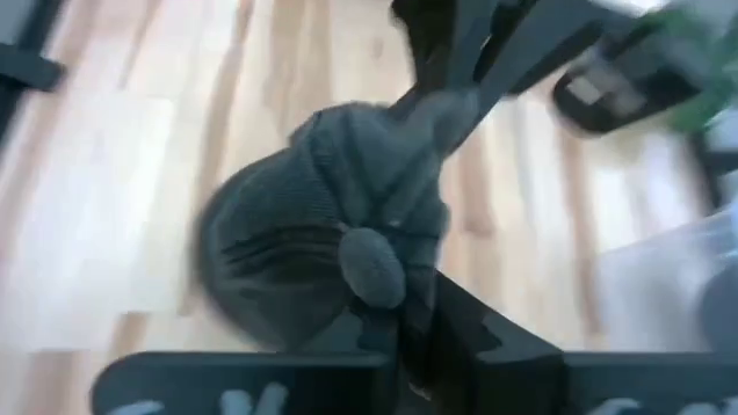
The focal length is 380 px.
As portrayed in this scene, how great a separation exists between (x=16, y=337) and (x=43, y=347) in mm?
16

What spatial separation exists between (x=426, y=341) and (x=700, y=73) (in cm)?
16.2

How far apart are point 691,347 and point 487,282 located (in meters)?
0.252

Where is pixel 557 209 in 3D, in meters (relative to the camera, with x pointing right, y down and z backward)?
(0.203, 0.002, -0.404)

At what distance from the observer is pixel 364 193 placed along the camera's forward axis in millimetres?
95

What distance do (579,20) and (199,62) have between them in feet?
1.001

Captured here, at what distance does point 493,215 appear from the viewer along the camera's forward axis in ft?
1.233

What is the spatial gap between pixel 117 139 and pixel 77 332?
14.2 cm

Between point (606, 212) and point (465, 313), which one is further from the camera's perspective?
point (606, 212)

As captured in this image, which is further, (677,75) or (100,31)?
(100,31)

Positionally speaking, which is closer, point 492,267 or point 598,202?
point 492,267

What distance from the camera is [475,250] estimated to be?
0.356 meters

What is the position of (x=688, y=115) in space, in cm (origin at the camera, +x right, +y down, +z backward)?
(36.5, -10.5, -42.5)

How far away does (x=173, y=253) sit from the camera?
27.6 cm

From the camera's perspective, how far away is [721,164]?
0.492 m

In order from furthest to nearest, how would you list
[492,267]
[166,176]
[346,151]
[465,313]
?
[492,267] → [166,176] → [346,151] → [465,313]

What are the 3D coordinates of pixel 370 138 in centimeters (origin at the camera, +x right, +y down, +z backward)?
(0.0, -1.7, -9.5)

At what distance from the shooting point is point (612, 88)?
172 mm

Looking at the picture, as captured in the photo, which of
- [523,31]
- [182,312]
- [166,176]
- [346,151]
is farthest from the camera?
[166,176]

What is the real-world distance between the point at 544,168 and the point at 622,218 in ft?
0.368

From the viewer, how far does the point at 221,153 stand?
31.1 cm

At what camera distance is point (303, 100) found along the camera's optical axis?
1.153 feet

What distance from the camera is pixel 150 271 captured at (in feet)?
0.878
